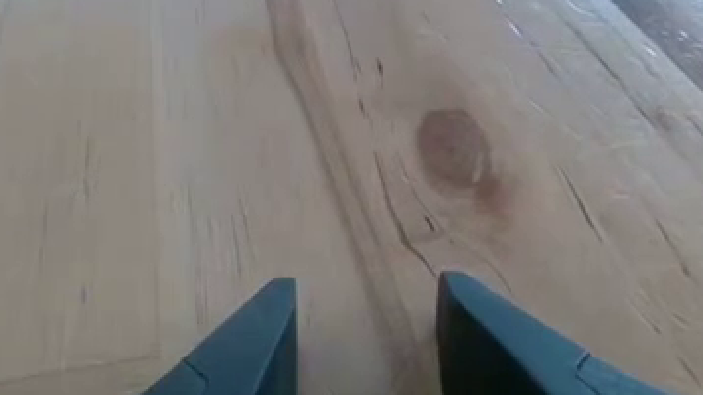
the spot at pixel [500, 147] depth estimate (cm): 15.0
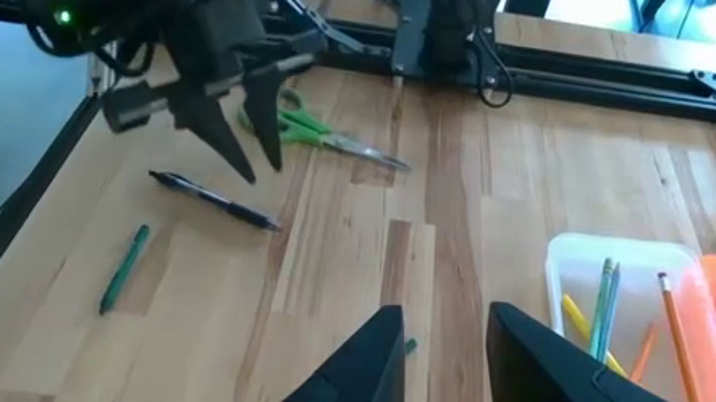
the spot at pixel [356, 75] depth estimate (cm): 65.3
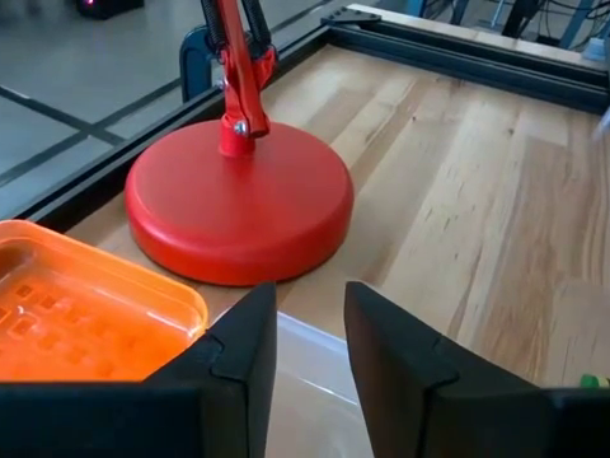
the spot at pixel [412, 46] depth estimate (cm): 48.0
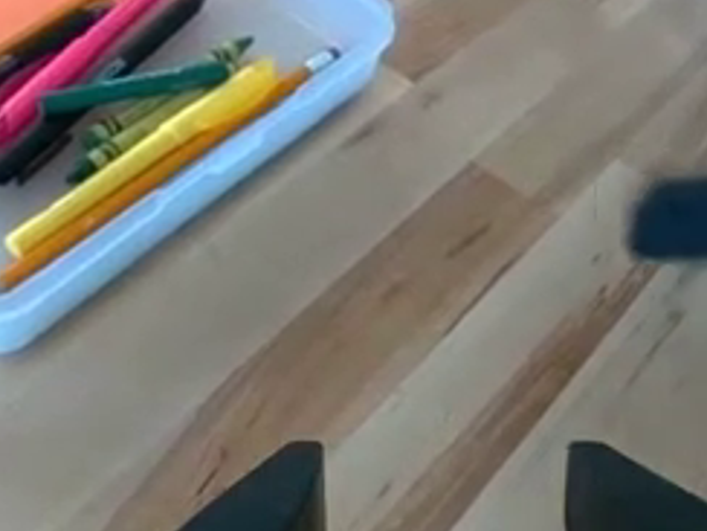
the spot at pixel [149, 146] depth estimate (cm): 35.1
